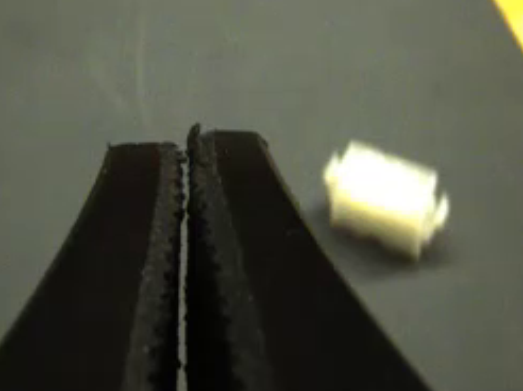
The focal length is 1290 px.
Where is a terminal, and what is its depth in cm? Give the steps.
Position in the image: (385, 194)
Endpoints: (321, 174), (445, 223)
Apparent span = √((445 - 321)² + (223 - 174)²) = 133 px
Actual span ≈ 2.9 cm
Distance = focal length · actual span / apparent span = 1290 · 2.9 / 133 = 28.1 cm
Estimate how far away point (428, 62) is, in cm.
31.2
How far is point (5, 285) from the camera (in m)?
0.285
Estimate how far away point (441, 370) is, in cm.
25.9
